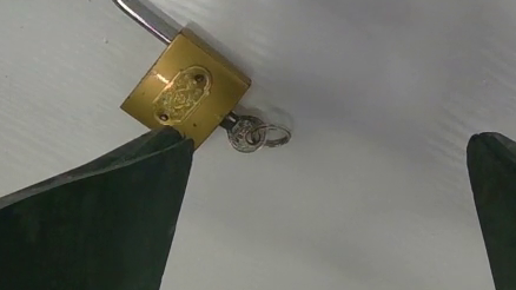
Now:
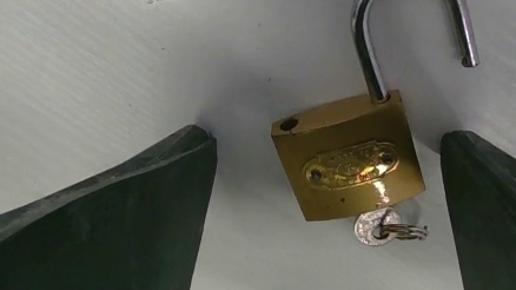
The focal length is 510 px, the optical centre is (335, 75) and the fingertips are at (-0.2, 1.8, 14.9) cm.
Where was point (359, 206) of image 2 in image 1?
[208, 124]
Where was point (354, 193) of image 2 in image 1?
[198, 117]
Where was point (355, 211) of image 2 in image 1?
[208, 128]
